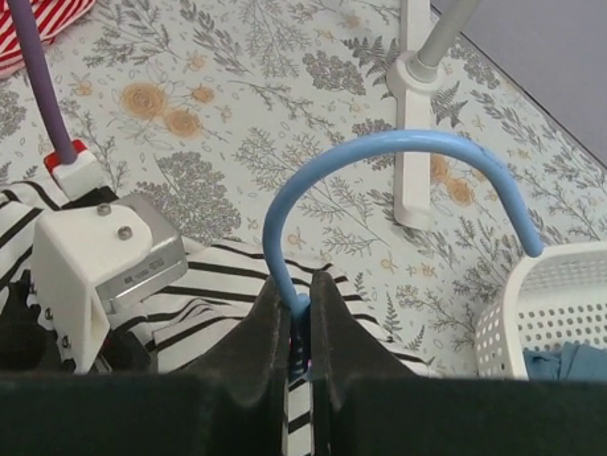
(1) Is the spot at pixel x=483, y=120 nearer to the camera than the spot at pixel x=86, y=380, or the other way round?
Solution: The spot at pixel x=86, y=380.
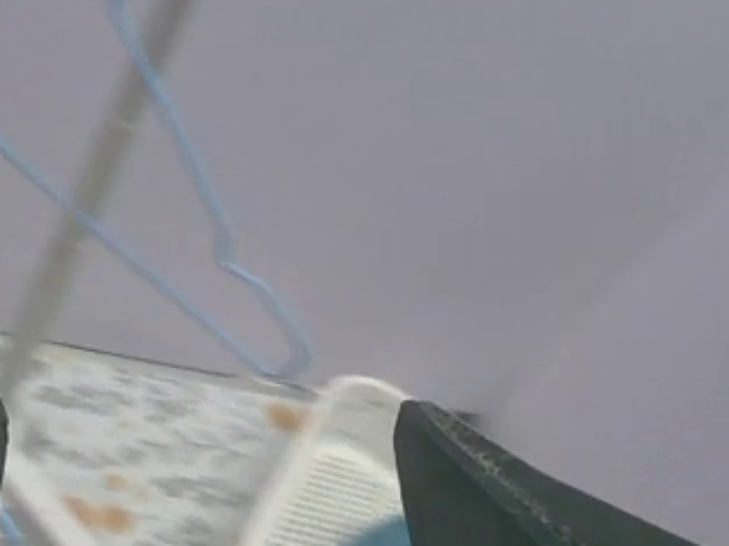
(2) Is the spot at pixel x=526, y=320 nearer to the camera than the spot at pixel x=494, y=116, or the other way round?
Solution: The spot at pixel x=494, y=116.
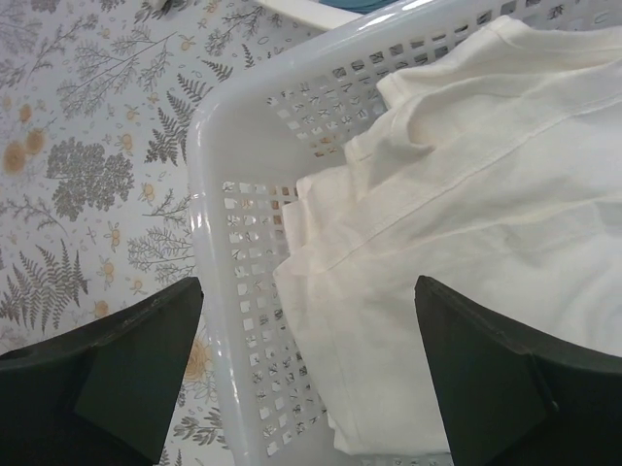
(3) Is the spot at pixel x=166, y=64 nearer to the camera than the spot at pixel x=537, y=421, or the other way round?
Solution: The spot at pixel x=537, y=421.
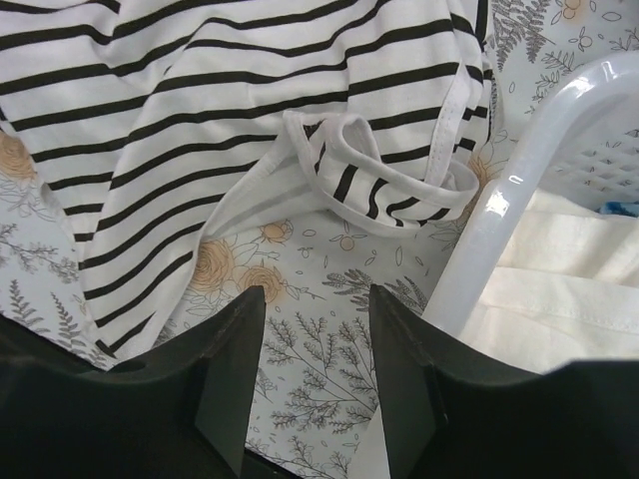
(4) Is the spot at pixel x=148, y=239 nearer to the camera than the spot at pixel x=504, y=427, or the other way round?
Solution: The spot at pixel x=504, y=427.
